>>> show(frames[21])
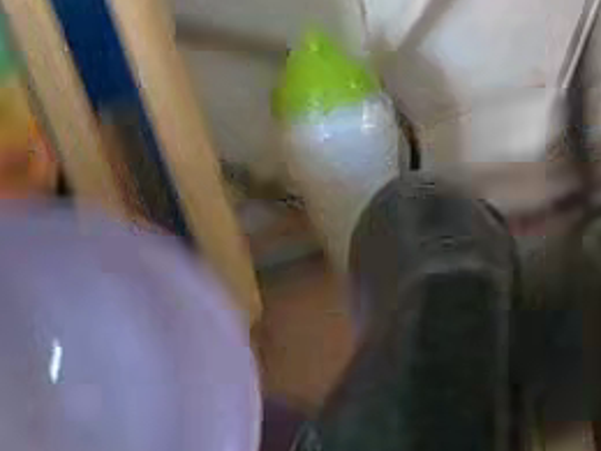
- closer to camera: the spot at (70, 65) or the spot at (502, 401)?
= spot at (502, 401)
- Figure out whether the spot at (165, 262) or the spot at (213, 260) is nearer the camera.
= spot at (165, 262)
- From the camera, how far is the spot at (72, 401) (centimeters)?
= 29.2
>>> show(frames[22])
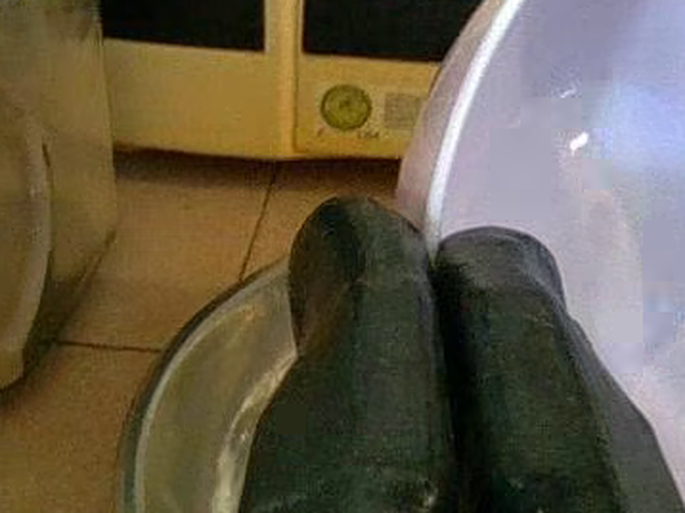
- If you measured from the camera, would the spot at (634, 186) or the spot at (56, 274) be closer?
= spot at (634, 186)
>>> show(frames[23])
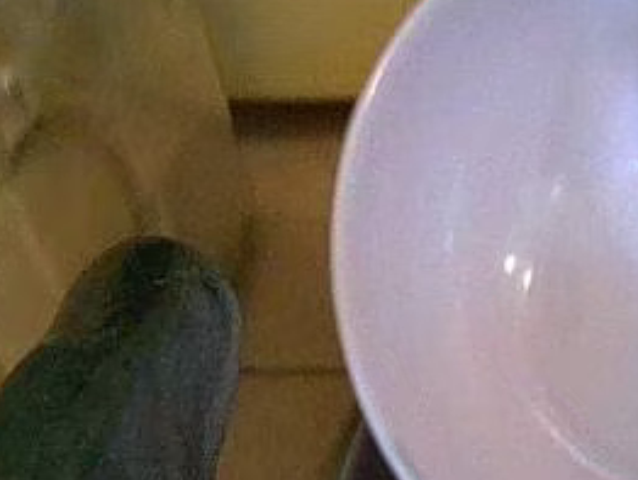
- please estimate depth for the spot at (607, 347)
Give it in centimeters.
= 18.4
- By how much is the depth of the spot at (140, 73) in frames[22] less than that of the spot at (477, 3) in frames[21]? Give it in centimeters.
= 21.3
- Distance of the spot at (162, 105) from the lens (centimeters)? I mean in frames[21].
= 33.4
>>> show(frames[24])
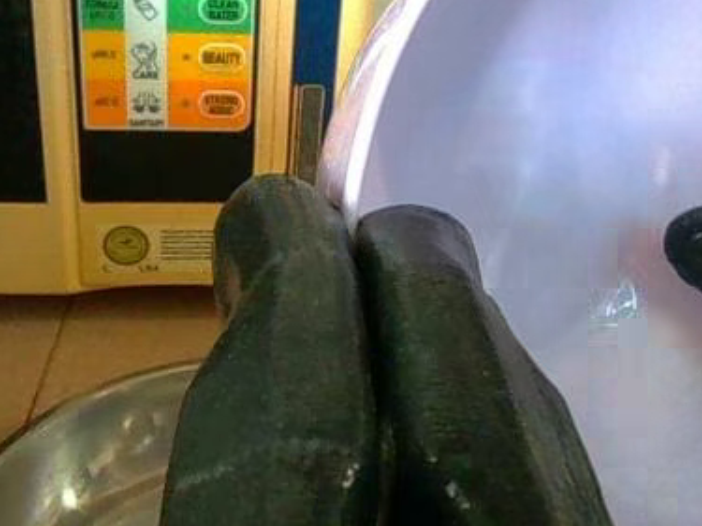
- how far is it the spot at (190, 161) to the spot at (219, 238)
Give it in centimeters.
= 21.2
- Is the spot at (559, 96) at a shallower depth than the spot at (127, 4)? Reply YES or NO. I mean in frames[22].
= YES
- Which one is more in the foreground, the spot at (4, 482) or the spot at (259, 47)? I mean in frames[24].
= spot at (4, 482)
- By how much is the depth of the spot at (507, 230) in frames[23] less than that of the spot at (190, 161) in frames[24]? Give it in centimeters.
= 11.5
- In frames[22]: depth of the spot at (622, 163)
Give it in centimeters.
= 16.4
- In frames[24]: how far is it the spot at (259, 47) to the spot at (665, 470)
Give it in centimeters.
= 20.1
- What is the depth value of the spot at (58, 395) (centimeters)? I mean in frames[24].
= 28.9
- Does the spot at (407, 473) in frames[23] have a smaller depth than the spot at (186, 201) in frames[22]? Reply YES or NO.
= YES
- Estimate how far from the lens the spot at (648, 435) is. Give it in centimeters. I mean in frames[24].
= 18.0
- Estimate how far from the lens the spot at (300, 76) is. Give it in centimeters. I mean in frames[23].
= 30.1
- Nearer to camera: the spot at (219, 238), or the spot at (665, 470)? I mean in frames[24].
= spot at (219, 238)
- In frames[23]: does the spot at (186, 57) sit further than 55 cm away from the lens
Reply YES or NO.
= NO
